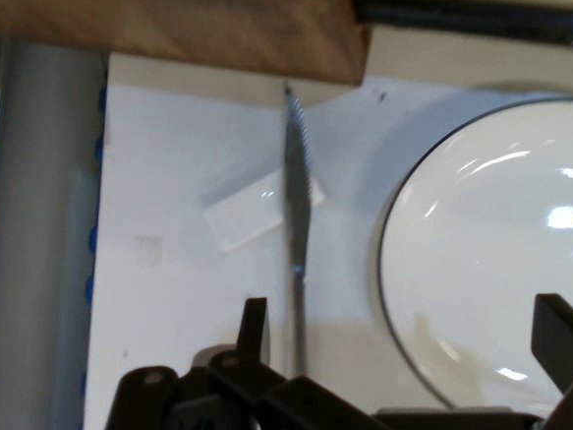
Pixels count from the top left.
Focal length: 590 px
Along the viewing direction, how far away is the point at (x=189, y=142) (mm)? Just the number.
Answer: 395
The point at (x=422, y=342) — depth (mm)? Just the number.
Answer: 329
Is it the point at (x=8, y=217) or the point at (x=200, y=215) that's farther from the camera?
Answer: point at (x=8, y=217)
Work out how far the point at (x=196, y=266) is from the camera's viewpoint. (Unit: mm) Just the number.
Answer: 385
